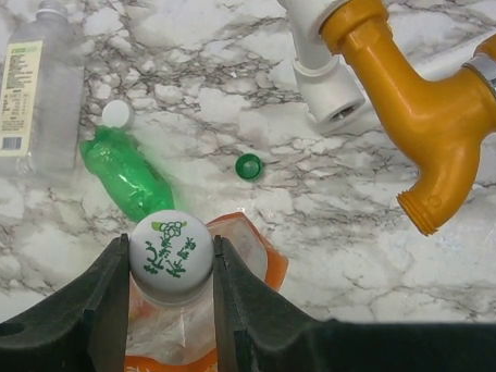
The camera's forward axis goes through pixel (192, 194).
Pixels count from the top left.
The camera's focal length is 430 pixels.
**Question:** Assuming camera axes x forward, y right, z down, what's the position vector of the orange fitting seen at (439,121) with respect to the gripper fingertips, in cm?
**Answer:** (1.0, 9.9, -4.7)

**Question:** the fingertips are the origin. camera axes are x forward, y right, z down. where is the slim green bottle, in cm?
**Answer:** (31.7, -5.2, -2.3)

